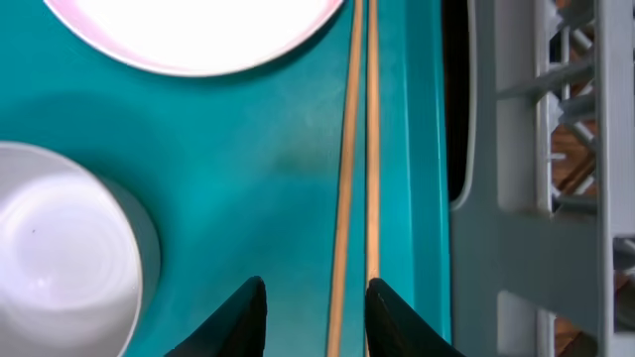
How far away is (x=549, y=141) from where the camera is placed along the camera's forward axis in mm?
130

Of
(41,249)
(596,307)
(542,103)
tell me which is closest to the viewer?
(596,307)

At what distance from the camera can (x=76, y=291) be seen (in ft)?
0.587

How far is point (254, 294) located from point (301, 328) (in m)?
0.123

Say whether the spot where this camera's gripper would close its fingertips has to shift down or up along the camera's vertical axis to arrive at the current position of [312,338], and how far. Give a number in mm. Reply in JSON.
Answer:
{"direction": "down", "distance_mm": 60}

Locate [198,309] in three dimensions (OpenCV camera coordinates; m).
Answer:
(-0.067, 0.077, 0.186)

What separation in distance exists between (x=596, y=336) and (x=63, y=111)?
0.858 ft

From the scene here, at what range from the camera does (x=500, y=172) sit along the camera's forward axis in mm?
141

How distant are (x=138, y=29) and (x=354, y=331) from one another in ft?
0.690

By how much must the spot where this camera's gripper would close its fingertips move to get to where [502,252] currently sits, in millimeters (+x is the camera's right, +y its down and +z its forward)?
(83, -2, 45)

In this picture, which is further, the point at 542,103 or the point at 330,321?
the point at 330,321

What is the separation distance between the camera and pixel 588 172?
19.5 cm

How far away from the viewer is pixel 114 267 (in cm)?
18.1

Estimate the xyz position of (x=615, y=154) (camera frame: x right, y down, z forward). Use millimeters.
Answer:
(89, -7, 94)

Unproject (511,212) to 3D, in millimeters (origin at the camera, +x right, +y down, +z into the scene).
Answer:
(83, 15, 134)

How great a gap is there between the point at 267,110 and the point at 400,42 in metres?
0.089

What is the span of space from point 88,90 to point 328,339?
0.657ft

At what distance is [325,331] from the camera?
0.620 feet

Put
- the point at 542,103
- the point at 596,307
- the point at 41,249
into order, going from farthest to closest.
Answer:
1. the point at 41,249
2. the point at 542,103
3. the point at 596,307

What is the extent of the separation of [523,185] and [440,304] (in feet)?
0.274

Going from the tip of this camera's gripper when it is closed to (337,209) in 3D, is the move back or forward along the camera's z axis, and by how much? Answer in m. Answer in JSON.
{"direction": "forward", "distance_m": 0.094}

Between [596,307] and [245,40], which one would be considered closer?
[596,307]

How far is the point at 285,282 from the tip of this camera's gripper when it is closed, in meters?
0.098

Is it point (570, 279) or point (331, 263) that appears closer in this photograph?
point (570, 279)

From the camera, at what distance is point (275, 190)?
18.8cm

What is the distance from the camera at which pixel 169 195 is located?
185 mm

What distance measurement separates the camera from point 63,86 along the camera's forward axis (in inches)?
7.21
